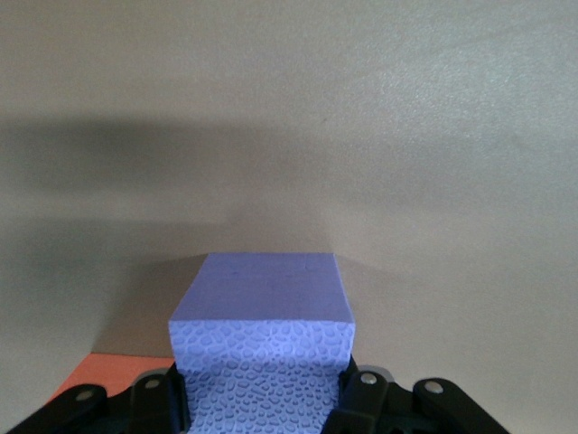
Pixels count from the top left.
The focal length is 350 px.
Q: Using depth, how far is the surface at (275, 376) from the surface at (549, 334)? Answer in centimetres. Tell me briefly.
A: Looks like 15.1 centimeters.
Q: Quick one: the purple block @ (262, 349) nearer the lens than the surface at (342, 42)?
A: yes
Q: distance from the surface at (286, 33) to the purple block @ (262, 349)? Answer in centimetres. Tell me briefly.
A: Close to 12.1 centimeters.
Q: Say whether the surface at (437, 187) is located less than 21 centimeters from the camera that shot this.
A: yes
Q: What's the depth of the surface at (414, 50) in this frame? Answer in centimetres. Tell me briefly.
A: I'd say 14.2 centimeters.
